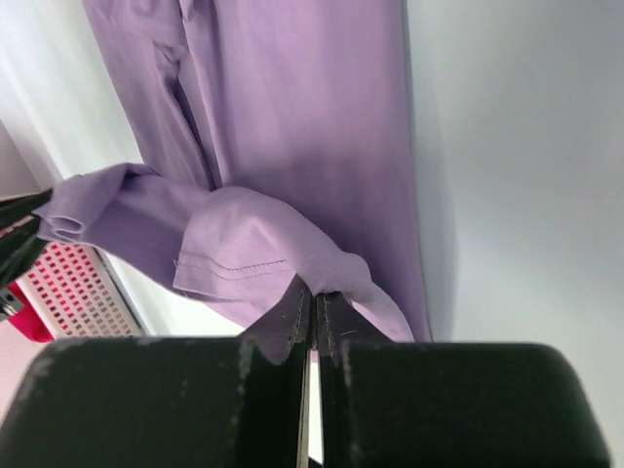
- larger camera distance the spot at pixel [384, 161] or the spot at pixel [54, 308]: the spot at pixel [54, 308]
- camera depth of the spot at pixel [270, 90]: 19.8 cm
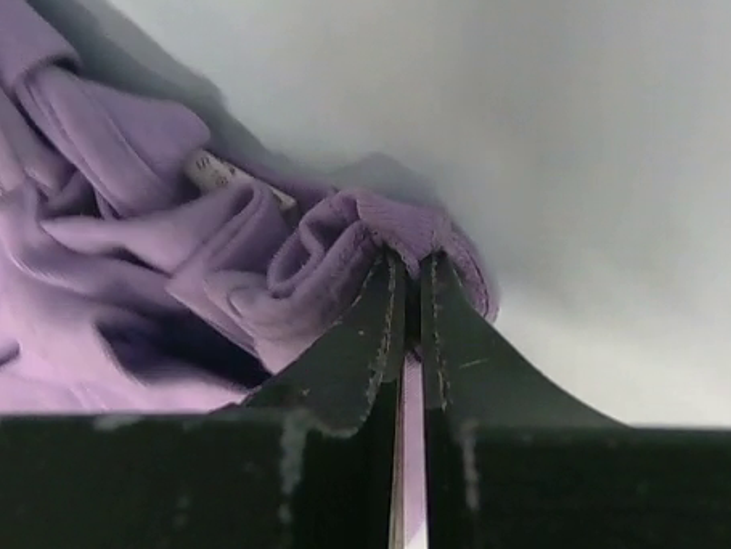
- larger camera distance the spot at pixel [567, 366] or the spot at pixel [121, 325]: the spot at pixel [121, 325]
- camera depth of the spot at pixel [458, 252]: 13.8 cm
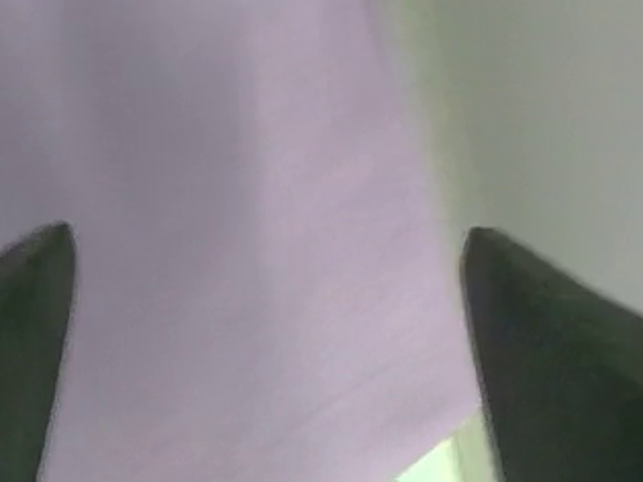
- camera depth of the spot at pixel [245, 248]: 28.8 cm
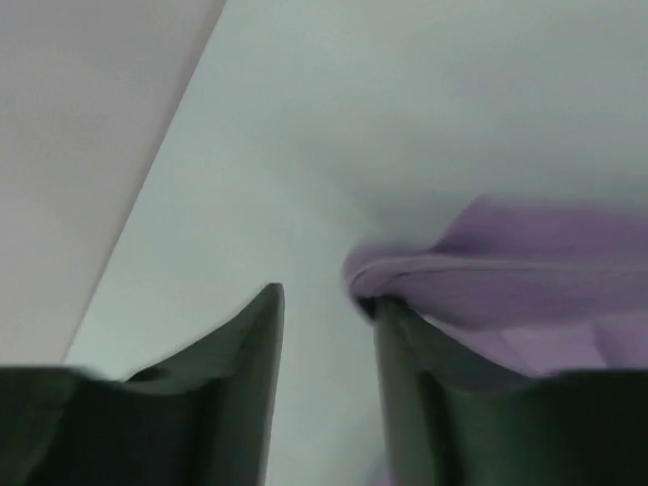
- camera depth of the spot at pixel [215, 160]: 31.4 cm
